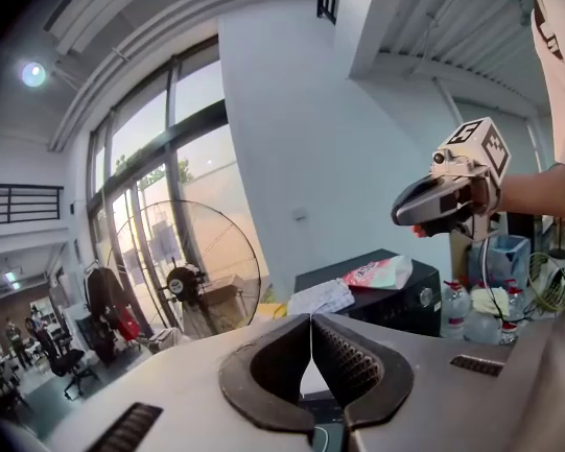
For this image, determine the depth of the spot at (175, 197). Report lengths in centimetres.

177.4 cm

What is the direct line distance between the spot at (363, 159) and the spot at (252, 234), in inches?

50.7 in

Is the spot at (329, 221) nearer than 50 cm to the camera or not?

no

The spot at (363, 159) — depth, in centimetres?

115.6 cm

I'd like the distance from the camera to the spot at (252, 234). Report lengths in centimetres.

167.7 cm

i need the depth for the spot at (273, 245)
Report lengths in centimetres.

127.6 cm

